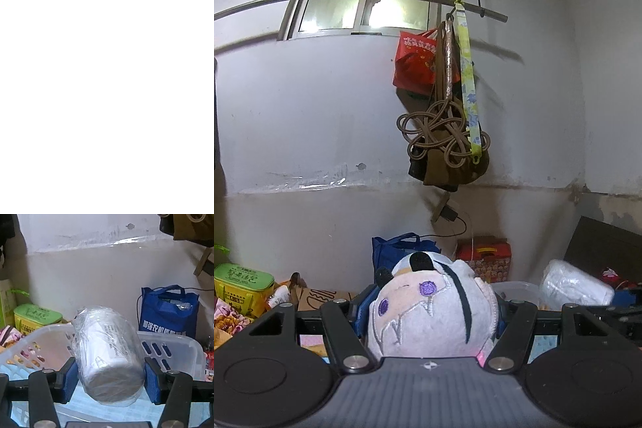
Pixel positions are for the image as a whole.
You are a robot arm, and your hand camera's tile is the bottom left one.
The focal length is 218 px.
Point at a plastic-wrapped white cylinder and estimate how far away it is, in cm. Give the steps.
Location: (108, 352)
Edge pixels: (75, 358), (144, 355)
Span in pixels = √((144 − 75)² + (358 − 355)²) = 69 px
Actual span ≈ 4.1 cm
Distance from the camera = focal length × actual span / span in pixels = 218 × 4.1 / 69 = 13.0 cm
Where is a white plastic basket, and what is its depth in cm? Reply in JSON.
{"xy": [174, 346], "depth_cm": 31.2}
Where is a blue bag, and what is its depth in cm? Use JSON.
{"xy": [168, 311], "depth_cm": 84.5}
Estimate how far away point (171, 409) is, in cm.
6.5
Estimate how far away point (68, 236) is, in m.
1.050
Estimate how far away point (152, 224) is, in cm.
89.5
